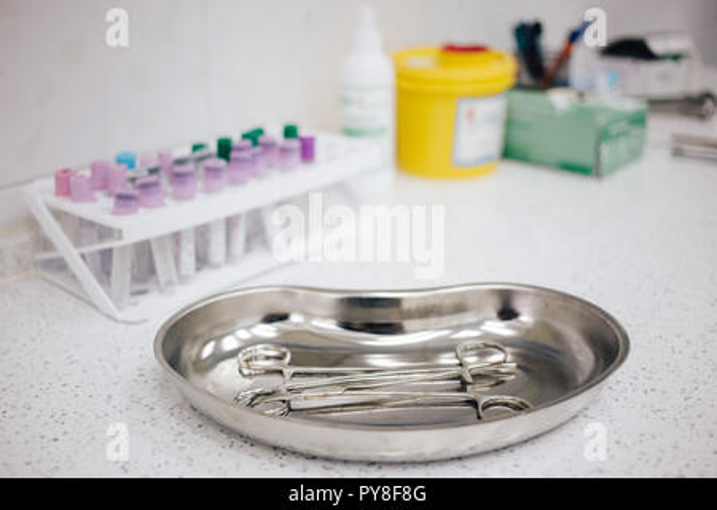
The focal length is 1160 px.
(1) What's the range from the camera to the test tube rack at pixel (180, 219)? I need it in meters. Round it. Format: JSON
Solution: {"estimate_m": 0.78}
